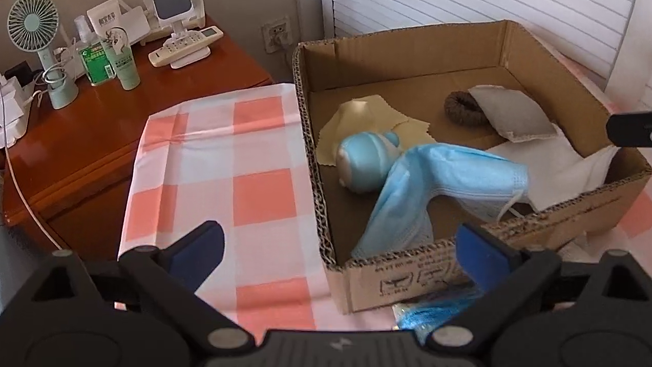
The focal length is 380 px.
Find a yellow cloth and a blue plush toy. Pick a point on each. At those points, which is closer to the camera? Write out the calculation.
Yellow cloth: at (371, 119), depth ≈ 32.9 cm
Blue plush toy: at (363, 160), depth ≈ 27.0 cm
Depths: 27.0 < 32.9
Closer: blue plush toy
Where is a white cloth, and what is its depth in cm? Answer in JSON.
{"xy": [558, 173], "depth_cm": 28.6}
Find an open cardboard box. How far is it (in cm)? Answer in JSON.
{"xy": [575, 222], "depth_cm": 22.5}
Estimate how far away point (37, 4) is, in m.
0.454
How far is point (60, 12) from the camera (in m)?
0.621
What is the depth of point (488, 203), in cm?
26.4
